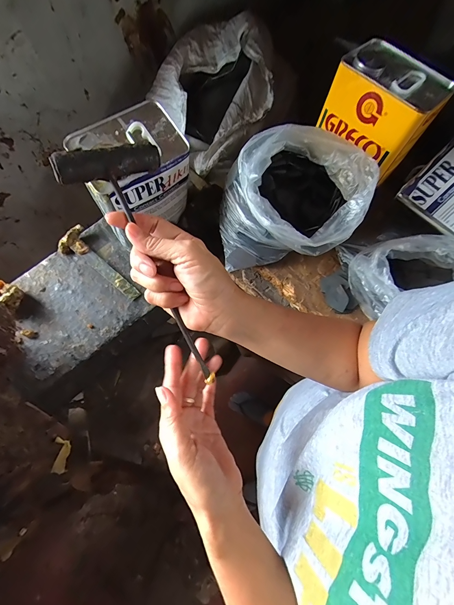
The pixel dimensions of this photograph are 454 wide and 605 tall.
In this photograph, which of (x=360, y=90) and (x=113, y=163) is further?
(x=360, y=90)

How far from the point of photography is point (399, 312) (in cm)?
27.4

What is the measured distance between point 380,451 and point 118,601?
136.4cm

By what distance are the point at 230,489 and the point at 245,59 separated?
3.157 feet

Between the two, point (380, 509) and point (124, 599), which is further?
point (124, 599)

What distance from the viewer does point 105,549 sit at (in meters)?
1.05

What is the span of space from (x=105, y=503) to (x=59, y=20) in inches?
58.00

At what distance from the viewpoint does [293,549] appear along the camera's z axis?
24.9 cm

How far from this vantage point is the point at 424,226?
1.688ft

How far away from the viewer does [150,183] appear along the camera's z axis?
427 millimetres

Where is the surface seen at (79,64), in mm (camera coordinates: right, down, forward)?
(-364, -588, 686)

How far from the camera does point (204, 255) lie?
0.24 meters

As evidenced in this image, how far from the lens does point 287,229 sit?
0.40 metres

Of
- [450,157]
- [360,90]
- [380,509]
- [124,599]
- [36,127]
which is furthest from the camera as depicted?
[124,599]

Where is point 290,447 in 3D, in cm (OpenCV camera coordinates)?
(7.6, 17.5, 33.4)

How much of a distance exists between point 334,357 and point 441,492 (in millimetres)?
150

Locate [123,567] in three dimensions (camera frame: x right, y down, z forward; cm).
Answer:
(-38.9, 99.2, 104.0)

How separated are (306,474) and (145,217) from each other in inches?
11.77

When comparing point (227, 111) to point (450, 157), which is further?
point (227, 111)

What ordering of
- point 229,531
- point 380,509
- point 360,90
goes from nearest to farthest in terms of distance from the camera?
point 380,509
point 229,531
point 360,90

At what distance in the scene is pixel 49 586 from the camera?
991mm

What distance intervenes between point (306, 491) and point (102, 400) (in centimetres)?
115.7

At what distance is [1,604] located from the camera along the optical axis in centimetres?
92.6
